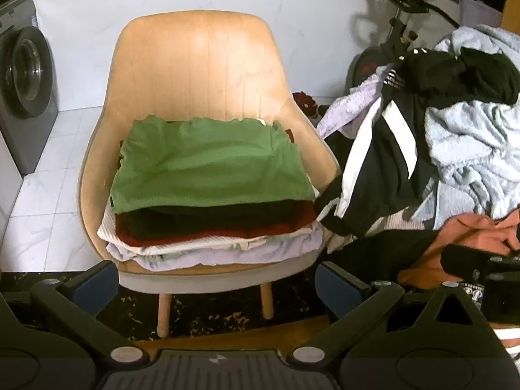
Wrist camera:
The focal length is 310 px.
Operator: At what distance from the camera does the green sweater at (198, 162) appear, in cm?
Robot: Estimated at 55.3 cm.
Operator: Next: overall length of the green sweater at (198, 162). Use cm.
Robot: About 31.7 cm.
